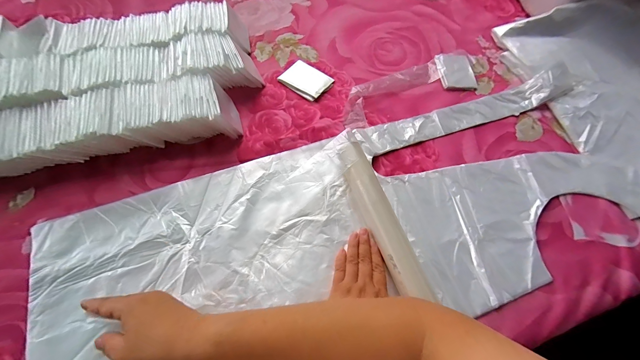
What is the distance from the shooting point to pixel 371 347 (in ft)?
0.739

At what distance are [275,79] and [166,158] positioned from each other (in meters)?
0.233

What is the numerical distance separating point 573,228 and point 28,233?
2.494 ft

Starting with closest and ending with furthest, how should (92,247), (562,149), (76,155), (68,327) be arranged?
(68,327) < (92,247) < (76,155) < (562,149)

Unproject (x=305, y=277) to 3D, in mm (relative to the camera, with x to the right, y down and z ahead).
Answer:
(-19, 126, 354)

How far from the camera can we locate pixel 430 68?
53.6 cm

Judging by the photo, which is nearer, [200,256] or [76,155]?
[200,256]

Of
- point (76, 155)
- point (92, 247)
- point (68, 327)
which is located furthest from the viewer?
point (76, 155)

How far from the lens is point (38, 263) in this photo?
0.341 metres

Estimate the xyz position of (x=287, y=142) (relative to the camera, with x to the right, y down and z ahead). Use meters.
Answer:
(-0.052, -0.060, 0.446)

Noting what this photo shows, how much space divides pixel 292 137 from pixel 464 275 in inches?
12.64

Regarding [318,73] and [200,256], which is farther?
[318,73]

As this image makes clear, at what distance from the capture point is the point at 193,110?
0.399m

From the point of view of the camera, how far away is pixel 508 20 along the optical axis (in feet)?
2.034

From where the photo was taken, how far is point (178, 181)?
1.341 ft

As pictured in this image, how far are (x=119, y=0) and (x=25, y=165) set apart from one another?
401mm

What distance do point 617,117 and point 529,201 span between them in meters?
0.238

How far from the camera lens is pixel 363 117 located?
47.8 cm

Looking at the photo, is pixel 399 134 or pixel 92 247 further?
pixel 399 134

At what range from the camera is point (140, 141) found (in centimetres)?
40.6

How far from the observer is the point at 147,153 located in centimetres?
42.5

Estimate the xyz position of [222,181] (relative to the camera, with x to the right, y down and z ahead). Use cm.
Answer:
(-14.4, 0.2, 40.4)

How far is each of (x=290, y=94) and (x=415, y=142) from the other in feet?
0.769
